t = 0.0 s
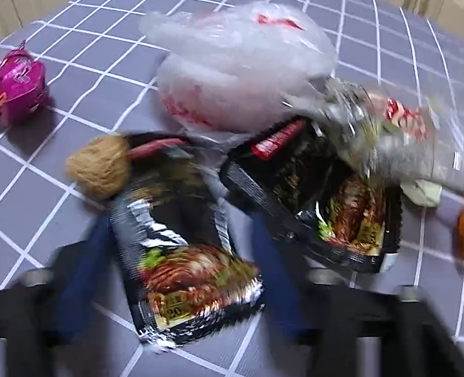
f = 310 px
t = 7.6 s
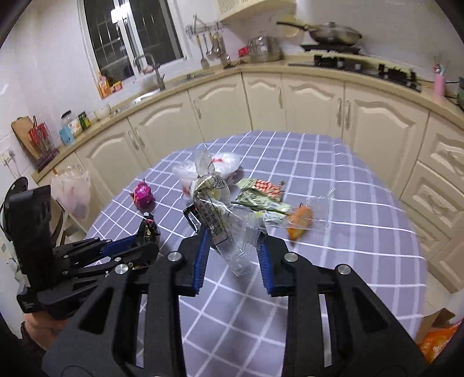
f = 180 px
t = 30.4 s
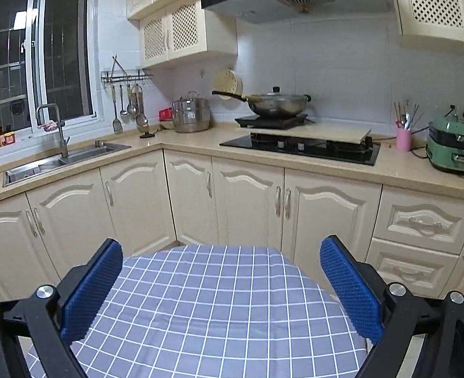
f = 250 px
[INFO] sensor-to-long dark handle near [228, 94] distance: 1141 mm
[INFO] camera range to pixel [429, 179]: 651 mm
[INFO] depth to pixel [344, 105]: 1242 mm
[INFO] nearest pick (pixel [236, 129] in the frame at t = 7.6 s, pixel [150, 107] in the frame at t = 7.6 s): Pixel [150, 107] in the frame at t = 7.6 s
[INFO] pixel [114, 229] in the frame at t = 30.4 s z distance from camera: 1292 mm
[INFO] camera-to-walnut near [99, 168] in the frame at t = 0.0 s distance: 118 mm
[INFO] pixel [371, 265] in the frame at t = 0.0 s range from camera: 111 mm
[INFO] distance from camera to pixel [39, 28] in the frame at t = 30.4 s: 1051 mm
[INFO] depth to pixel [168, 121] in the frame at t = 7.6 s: 1074 mm
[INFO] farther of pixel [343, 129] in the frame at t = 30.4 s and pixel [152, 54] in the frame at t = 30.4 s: Pixel [152, 54] in the frame at t = 30.4 s
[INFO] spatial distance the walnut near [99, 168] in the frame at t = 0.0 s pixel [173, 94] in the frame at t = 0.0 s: 49 mm
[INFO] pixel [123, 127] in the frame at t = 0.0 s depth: 153 mm
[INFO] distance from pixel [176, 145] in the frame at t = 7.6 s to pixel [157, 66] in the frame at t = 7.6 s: 748 mm
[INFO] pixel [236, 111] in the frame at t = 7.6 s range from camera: 1298 mm
